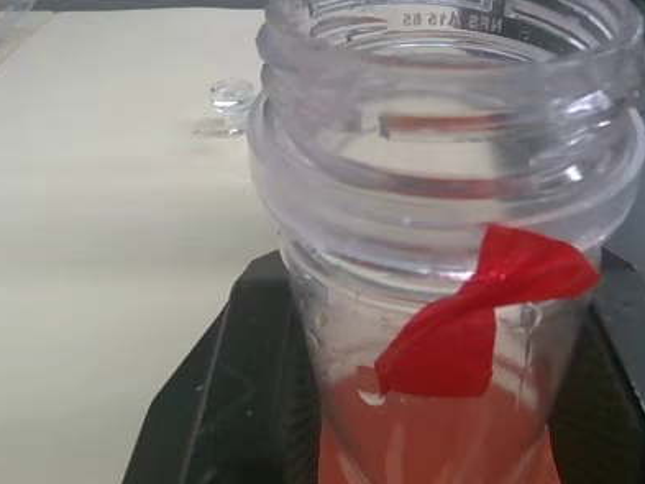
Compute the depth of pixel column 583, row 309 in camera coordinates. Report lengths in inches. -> About 2.6 in
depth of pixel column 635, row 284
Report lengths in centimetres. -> About 6.9 cm
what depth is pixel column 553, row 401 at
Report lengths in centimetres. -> About 7.3 cm
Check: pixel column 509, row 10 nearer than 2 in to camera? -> No
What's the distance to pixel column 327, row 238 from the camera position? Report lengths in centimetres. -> About 6.3 cm
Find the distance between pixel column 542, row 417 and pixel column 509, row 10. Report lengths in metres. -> About 0.047 m
